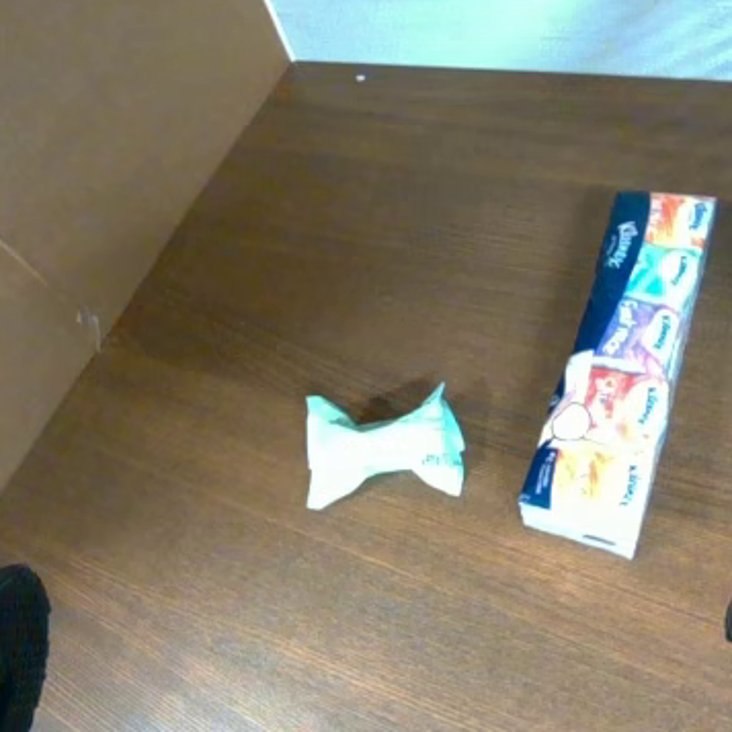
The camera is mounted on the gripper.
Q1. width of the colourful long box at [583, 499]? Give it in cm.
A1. 6.7

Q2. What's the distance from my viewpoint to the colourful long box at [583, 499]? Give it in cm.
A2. 40.5

